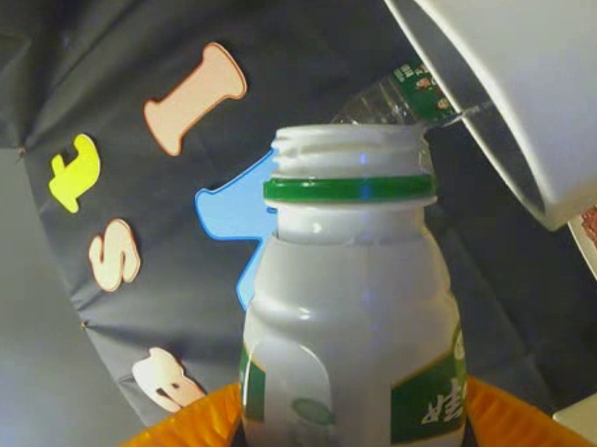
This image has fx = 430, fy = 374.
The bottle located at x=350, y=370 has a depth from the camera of 8.1 centimeters.
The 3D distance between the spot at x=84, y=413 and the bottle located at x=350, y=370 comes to 156.7 centimeters.
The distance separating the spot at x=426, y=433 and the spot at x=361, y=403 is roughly 2.0 centimeters.
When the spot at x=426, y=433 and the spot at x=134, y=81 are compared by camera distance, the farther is the spot at x=134, y=81.
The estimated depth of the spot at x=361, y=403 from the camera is 8.1 centimeters.
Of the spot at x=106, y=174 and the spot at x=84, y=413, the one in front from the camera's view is the spot at x=106, y=174.
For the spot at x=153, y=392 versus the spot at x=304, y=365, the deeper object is the spot at x=153, y=392.
